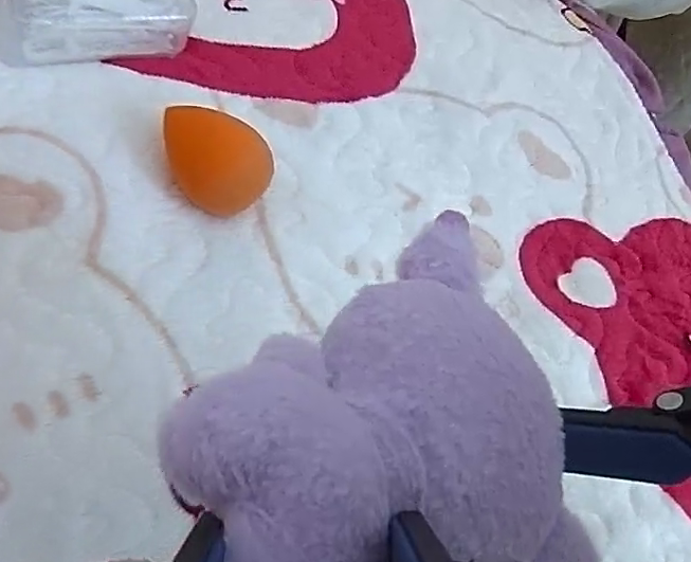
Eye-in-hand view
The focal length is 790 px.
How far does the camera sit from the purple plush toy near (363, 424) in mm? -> 159 millimetres
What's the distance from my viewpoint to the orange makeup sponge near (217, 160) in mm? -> 319 millimetres
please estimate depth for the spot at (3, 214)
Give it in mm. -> 294 millimetres
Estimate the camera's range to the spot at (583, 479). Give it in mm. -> 353 millimetres
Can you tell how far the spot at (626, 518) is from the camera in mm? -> 353 millimetres
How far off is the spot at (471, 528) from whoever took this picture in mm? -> 159 millimetres
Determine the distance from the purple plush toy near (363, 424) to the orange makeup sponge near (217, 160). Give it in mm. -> 186 millimetres
